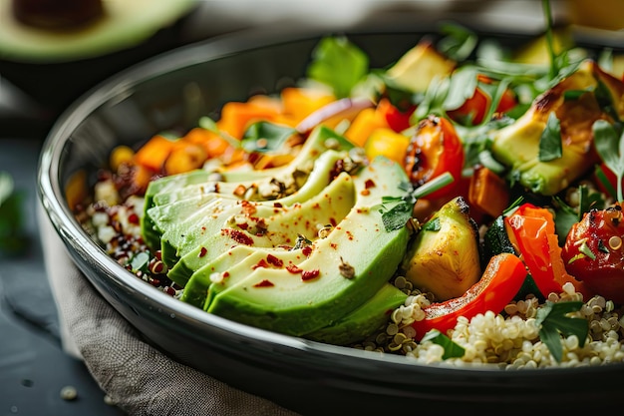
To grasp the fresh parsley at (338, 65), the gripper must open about 1.1 inches.
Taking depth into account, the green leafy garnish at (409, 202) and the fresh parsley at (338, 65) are 6.7 inches apart.
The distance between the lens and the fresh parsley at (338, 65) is 24.4 inches.
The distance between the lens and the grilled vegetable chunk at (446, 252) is 17.6 inches.
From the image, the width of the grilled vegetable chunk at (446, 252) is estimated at 1.0 inches.
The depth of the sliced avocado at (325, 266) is 17.0 inches.
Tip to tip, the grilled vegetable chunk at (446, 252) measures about 1.6 inches.
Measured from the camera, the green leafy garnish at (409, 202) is 18.4 inches away.
